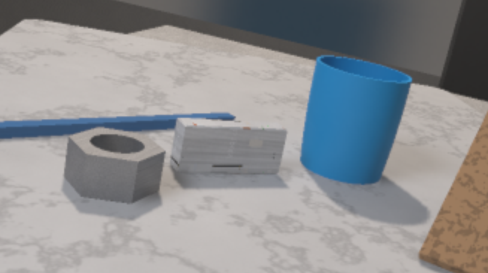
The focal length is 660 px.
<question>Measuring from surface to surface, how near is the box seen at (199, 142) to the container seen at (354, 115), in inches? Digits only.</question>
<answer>0.8</answer>
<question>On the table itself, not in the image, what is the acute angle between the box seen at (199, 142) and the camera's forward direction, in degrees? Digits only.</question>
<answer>62</answer>
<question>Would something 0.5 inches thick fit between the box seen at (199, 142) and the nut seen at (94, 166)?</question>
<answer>yes</answer>
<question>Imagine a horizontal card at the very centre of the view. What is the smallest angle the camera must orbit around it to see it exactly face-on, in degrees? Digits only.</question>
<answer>73</answer>
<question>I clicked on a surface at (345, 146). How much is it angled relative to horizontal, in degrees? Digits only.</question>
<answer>86</answer>
